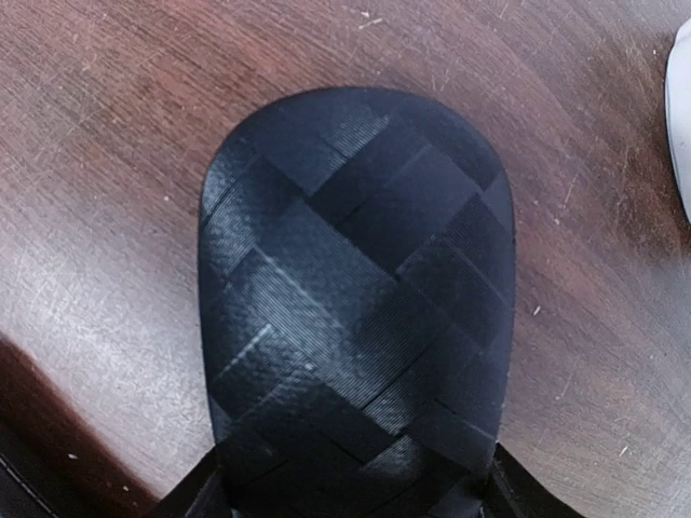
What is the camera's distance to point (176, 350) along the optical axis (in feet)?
0.290

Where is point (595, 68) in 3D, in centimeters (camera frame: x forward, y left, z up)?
(9.6, -8.5, 6.6)

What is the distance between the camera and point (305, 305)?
2.46 inches

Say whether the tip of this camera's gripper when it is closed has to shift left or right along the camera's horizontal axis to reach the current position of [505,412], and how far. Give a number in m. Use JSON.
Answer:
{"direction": "right", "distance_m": 0.050}

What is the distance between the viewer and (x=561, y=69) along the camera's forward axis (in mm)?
94

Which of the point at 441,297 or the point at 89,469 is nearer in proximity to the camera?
the point at 441,297

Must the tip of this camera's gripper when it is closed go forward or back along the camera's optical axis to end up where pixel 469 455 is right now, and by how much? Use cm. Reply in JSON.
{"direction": "back", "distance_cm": 2.5}

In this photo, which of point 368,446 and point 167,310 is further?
point 167,310

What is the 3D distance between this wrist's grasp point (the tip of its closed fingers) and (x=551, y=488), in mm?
98

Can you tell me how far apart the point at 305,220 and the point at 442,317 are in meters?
0.030

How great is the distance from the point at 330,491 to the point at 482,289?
0.166ft

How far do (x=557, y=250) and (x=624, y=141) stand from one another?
5.2 cm

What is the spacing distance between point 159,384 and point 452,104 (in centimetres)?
11.2

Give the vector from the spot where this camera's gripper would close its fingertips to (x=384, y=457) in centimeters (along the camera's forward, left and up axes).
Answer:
(-2.8, -0.5, 1.6)

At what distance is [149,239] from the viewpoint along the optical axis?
84 millimetres

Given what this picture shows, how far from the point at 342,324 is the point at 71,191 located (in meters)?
0.081

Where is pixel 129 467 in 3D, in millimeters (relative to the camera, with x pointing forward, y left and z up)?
(90, 72, -69)

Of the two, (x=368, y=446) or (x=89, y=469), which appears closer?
(x=368, y=446)

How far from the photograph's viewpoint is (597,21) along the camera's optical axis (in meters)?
0.094

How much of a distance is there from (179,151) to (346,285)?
56 millimetres

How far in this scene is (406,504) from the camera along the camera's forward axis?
0.212ft

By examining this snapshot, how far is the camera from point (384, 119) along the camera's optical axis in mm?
61

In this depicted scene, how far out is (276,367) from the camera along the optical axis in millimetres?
63

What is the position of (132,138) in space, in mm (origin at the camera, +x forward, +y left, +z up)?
(79, 56, 30)

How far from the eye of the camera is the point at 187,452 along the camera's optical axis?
3.65 inches
